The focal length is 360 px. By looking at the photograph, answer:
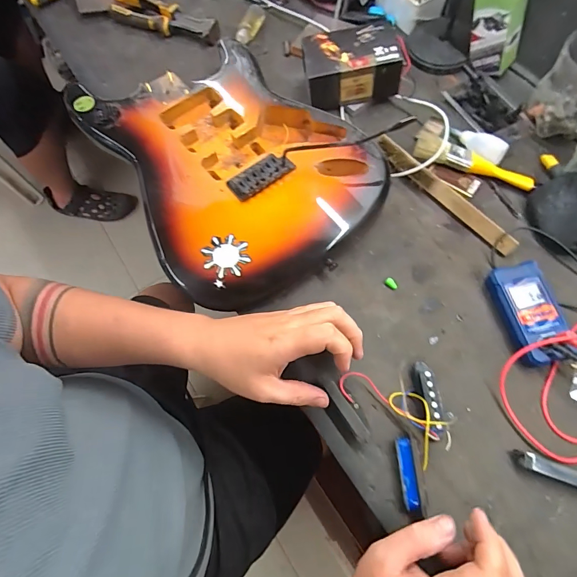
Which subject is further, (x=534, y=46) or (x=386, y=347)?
(x=534, y=46)

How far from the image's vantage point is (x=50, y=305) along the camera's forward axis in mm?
396

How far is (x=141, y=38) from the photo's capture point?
645 millimetres

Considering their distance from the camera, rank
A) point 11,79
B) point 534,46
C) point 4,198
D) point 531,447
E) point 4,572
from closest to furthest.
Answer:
point 4,572
point 531,447
point 534,46
point 11,79
point 4,198

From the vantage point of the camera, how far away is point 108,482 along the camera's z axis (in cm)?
32.7

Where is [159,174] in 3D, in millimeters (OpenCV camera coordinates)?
(-165, -147, 472)

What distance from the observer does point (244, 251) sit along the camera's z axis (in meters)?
0.426

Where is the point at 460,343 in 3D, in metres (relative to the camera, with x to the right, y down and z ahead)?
(0.199, 0.063, 0.416)

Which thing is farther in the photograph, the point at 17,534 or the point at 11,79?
the point at 11,79

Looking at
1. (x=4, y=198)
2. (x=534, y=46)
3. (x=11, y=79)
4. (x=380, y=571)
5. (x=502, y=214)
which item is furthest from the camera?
(x=4, y=198)

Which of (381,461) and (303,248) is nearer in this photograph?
(381,461)

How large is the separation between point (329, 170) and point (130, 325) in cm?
31.1

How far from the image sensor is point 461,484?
36.2cm

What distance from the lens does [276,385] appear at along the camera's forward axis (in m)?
0.350

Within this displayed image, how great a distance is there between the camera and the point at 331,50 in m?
0.518

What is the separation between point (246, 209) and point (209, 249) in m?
0.068

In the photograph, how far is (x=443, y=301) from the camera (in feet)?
1.439

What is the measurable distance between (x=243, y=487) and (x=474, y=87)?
26.93 inches

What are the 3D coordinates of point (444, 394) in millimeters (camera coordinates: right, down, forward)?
(171, 117, 396)

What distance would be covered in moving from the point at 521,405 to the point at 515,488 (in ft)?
0.267

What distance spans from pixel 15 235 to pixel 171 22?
1.249 meters

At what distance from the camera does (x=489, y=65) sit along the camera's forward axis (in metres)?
0.560

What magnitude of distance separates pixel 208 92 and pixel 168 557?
0.563 m
